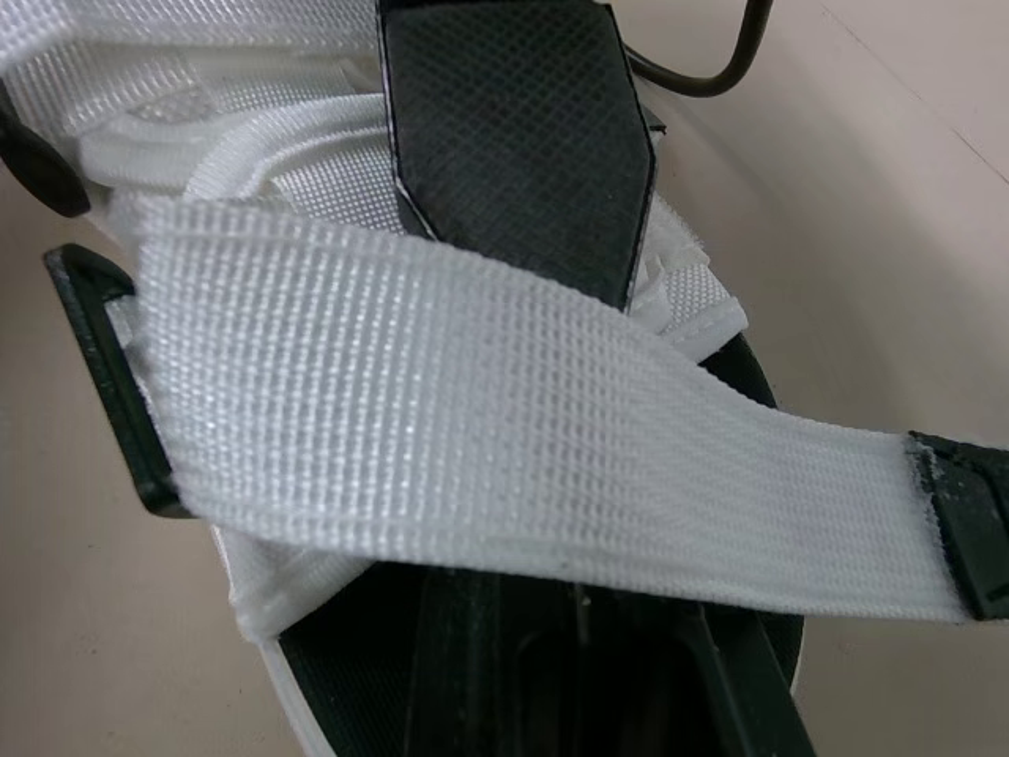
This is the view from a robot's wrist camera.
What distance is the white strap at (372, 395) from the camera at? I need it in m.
Approximately 0.051 m.

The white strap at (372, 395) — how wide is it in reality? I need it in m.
Approximately 0.025 m.

